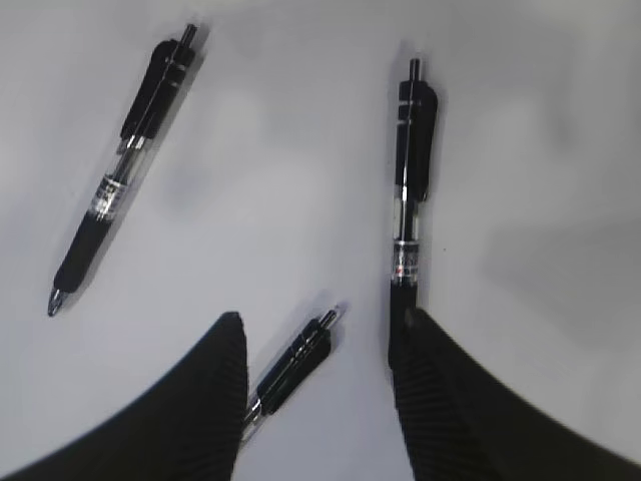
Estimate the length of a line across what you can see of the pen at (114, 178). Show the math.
Actual span ~ 14.6 cm
Edge pixels: (50, 315), (187, 25)
Span in pixels = sqrt((187 - 50)**2 + (315 - 25)**2) = 321 px
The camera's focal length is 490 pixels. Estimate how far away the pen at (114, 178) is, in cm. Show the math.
Distance = focal length * actual span / span in pixels = 490 * 14.6 / 321 = 22.3 cm
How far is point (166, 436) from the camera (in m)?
0.069
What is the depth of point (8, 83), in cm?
22.6
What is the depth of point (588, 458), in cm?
6.3
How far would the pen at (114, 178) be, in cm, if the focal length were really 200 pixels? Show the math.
Distance = focal length * actual span / span in pixels = 200 * 14.6 / 321 = 9.1 cm
